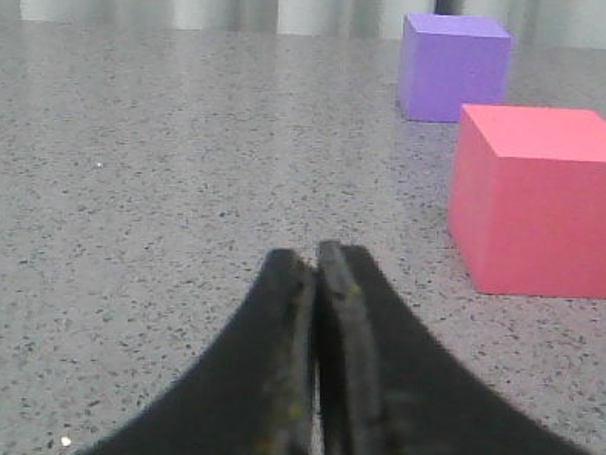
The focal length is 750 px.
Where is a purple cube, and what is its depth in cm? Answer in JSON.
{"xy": [454, 56], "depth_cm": 48.2}
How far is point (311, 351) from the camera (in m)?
0.10
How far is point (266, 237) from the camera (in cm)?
33.6
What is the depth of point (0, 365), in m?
0.25
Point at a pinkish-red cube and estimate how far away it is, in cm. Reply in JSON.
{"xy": [549, 183], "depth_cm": 28.8}
